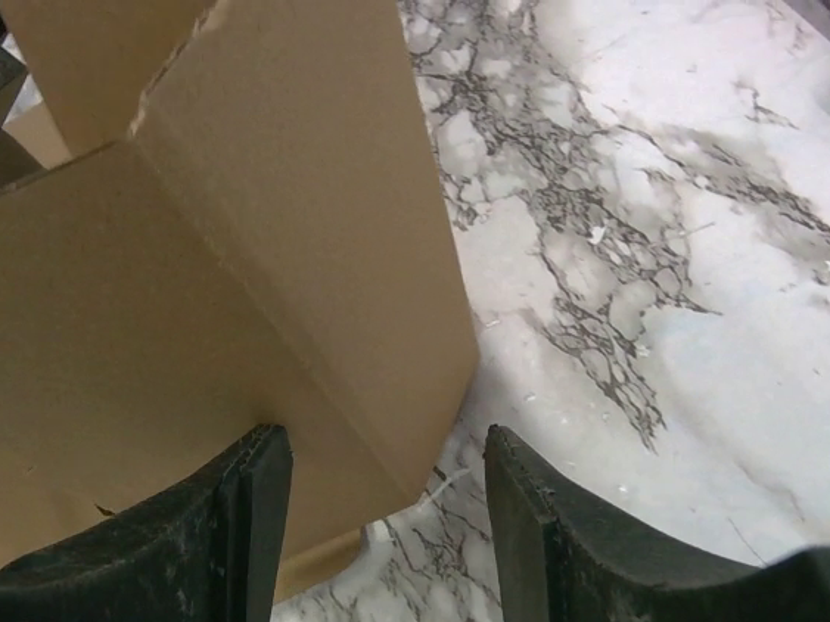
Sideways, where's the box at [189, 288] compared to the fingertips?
left: 3.0 centimeters

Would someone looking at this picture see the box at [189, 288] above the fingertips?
yes

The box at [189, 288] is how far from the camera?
approximately 10.2 centimeters

